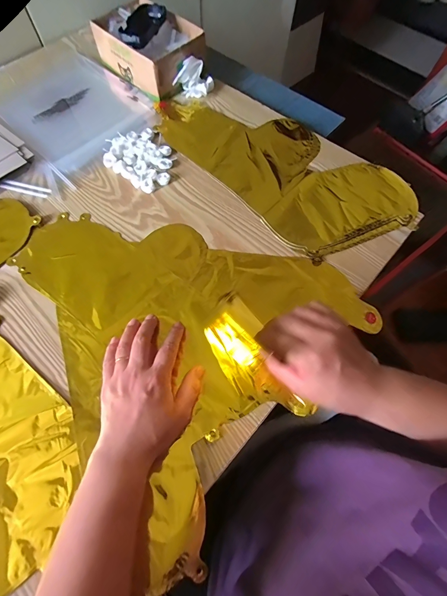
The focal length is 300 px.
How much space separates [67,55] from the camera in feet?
1.975

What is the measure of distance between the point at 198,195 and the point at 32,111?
0.367 metres

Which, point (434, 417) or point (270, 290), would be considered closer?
point (434, 417)

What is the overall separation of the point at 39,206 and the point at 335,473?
522 mm

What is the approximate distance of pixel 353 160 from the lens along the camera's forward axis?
487 millimetres

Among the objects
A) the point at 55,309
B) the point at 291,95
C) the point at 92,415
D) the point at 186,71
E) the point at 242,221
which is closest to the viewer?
the point at 92,415

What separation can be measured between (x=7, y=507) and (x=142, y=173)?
44.6 centimetres

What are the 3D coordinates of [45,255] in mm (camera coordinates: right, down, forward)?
(-248, -60, 406)

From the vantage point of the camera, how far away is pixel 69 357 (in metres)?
0.353

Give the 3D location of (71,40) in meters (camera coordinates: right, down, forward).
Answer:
(-0.341, -0.577, 0.639)

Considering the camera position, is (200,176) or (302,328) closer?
(302,328)

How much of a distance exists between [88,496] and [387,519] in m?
0.229

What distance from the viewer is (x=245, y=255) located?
0.412 metres

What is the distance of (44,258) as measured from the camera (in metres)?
0.404

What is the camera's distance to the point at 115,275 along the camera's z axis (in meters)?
0.394

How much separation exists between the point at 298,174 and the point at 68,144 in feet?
1.295

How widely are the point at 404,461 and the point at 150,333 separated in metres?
0.263

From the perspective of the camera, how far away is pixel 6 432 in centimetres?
31.4

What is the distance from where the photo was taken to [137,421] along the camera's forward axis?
0.280m

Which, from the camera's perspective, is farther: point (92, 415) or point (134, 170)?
point (134, 170)

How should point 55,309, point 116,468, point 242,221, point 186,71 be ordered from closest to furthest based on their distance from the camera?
point 116,468 < point 55,309 < point 242,221 < point 186,71

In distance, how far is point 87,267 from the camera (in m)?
0.399

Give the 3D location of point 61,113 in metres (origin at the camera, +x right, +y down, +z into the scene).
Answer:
(-0.298, -0.339, 0.526)
